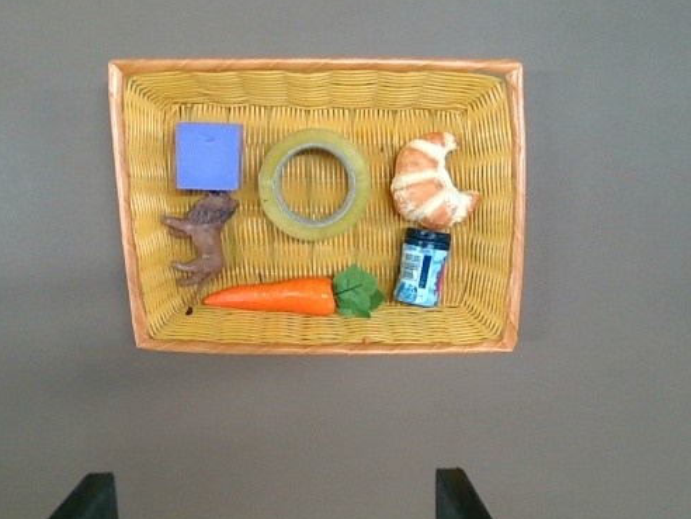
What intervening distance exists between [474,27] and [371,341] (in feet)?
1.127

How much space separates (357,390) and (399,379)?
5.0 cm

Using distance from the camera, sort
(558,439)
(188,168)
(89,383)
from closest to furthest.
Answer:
(188,168), (89,383), (558,439)

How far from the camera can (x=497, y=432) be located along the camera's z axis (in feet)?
2.105

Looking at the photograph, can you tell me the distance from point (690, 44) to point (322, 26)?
0.386m

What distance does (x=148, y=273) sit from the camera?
0.544 m

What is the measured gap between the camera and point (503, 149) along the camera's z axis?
0.555 m

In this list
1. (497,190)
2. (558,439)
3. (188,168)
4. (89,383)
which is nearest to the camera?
(188,168)

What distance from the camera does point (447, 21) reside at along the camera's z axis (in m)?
0.579

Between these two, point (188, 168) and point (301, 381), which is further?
point (301, 381)

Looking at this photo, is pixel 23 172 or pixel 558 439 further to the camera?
pixel 558 439

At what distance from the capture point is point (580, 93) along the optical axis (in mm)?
596

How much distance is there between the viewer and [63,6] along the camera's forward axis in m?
0.555

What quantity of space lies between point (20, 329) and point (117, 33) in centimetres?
34.5

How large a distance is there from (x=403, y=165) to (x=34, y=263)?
1.377 ft

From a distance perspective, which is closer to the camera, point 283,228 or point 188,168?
point 188,168

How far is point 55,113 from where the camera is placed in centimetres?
56.8

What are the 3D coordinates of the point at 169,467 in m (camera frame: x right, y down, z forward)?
(-0.210, 0.248, 0.625)

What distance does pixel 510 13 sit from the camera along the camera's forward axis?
1.908 ft

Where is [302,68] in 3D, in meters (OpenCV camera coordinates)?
(-0.040, -0.178, 0.512)

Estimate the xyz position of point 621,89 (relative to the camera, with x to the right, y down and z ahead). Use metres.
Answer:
(0.292, -0.180, 0.598)

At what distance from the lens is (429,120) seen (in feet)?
1.921

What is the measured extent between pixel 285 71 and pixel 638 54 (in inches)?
14.72
